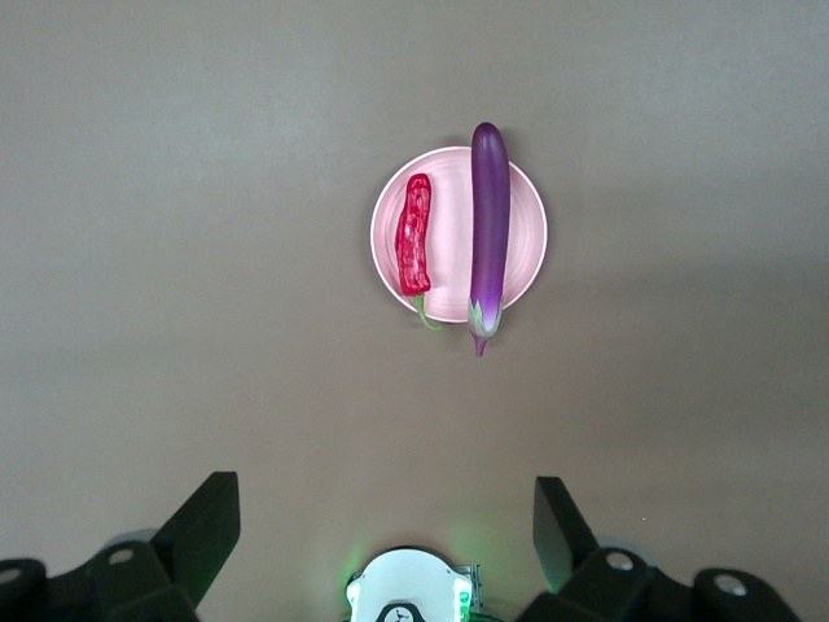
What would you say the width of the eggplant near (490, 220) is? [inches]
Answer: about 1.5 in
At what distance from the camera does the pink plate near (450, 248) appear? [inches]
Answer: about 23.3 in
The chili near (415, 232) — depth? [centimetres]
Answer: about 55.4 cm
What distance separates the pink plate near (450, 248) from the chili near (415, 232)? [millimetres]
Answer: about 56 mm
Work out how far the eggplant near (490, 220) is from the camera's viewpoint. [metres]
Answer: about 0.524 m
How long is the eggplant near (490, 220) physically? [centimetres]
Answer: about 22.6 cm
